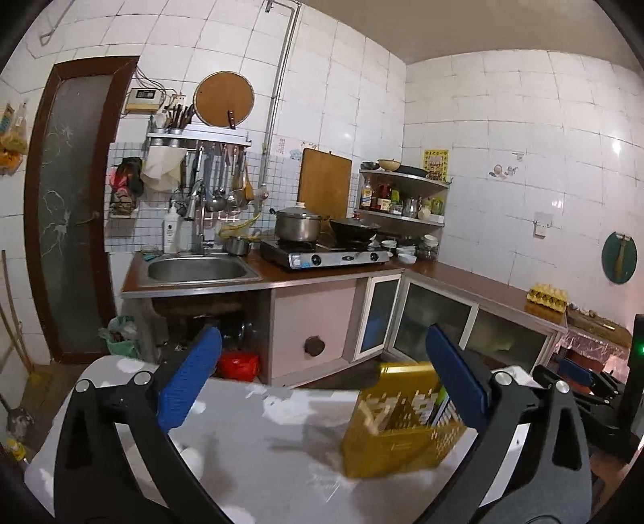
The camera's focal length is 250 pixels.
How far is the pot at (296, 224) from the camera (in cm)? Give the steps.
Physical size ≈ 23.7 cm
Edges: (275, 222), (320, 222)
Apparent size = 320 − 275 = 45 px
Depth = focal length × physical size / apparent size = 250 × 23.7 / 45 = 131.7 cm
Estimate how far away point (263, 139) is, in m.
1.391
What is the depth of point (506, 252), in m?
1.460
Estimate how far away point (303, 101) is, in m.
1.470
